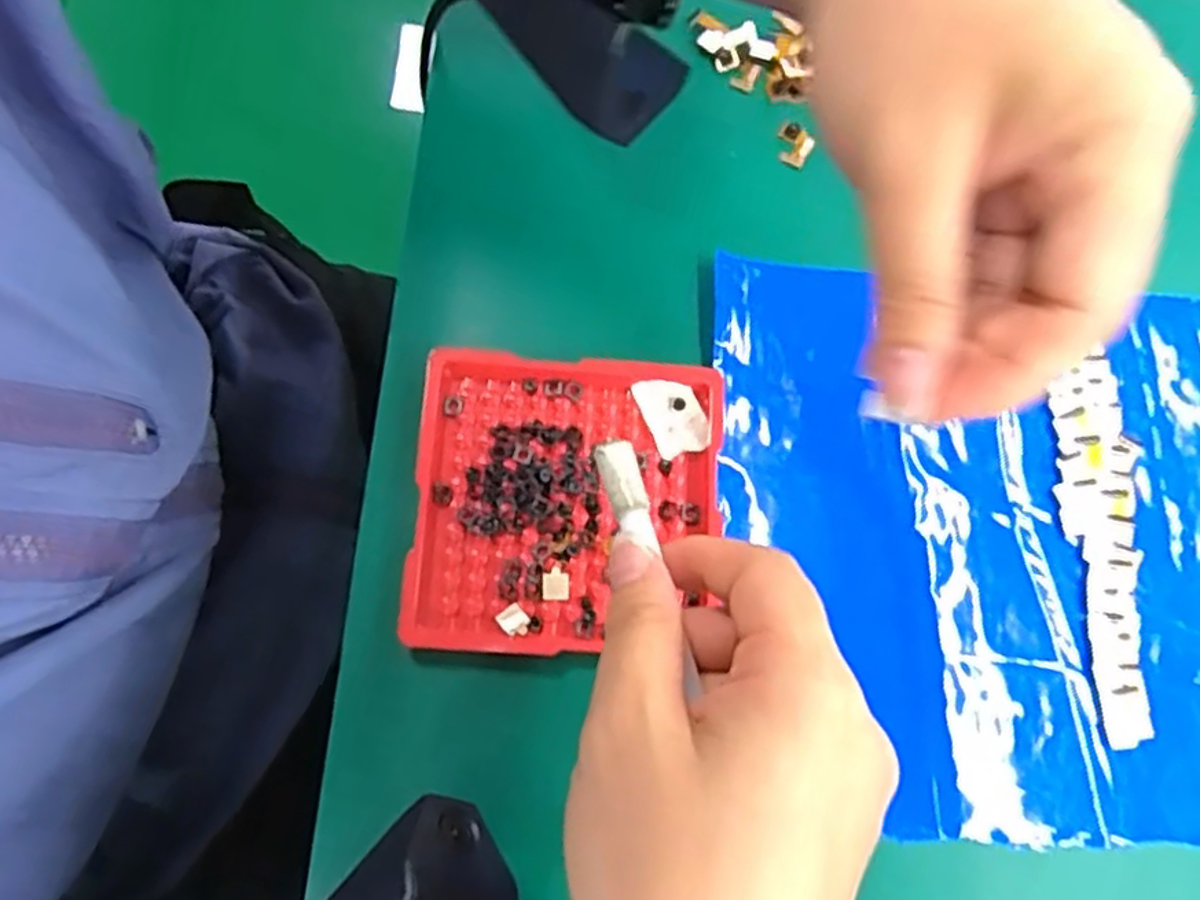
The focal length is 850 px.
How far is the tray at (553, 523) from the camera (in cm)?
28.4
